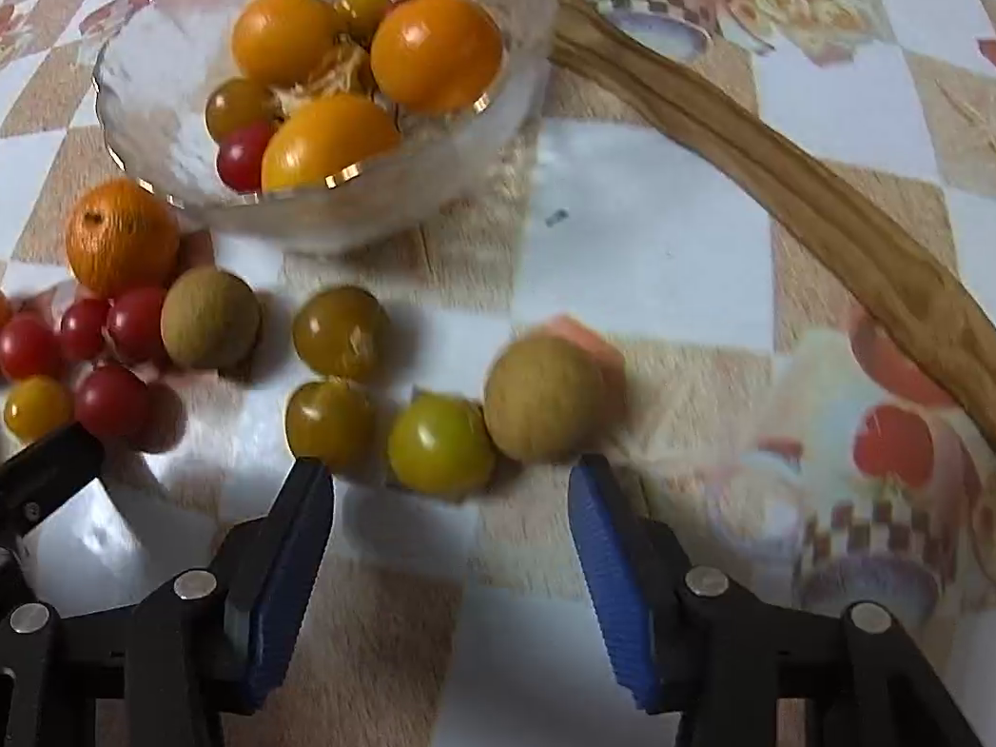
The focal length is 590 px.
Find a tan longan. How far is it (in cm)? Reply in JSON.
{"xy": [544, 399], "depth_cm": 11.3}
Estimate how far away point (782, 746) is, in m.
0.093
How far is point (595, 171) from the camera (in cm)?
15.2
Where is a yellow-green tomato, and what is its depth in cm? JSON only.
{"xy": [441, 443], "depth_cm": 11.6}
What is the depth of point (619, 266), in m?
0.141
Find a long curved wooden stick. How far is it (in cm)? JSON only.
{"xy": [891, 265], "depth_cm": 11.8}
